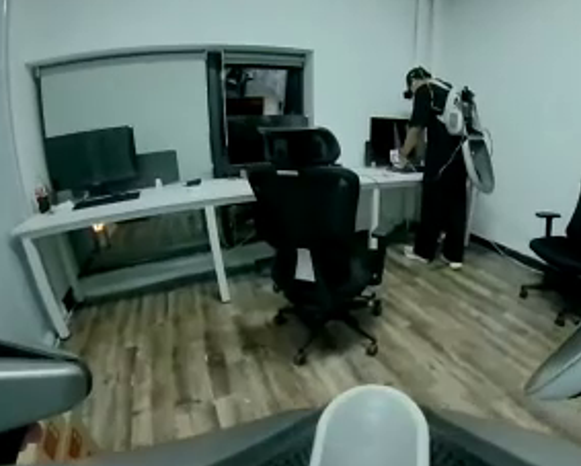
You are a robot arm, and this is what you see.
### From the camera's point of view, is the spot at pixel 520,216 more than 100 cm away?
yes

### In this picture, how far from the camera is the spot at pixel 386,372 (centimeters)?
140.9 cm

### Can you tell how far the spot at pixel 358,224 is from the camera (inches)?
118.2 in

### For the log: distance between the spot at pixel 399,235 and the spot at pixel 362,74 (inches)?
66.2 in

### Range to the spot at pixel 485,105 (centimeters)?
241.3 cm

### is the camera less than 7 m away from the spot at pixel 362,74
yes

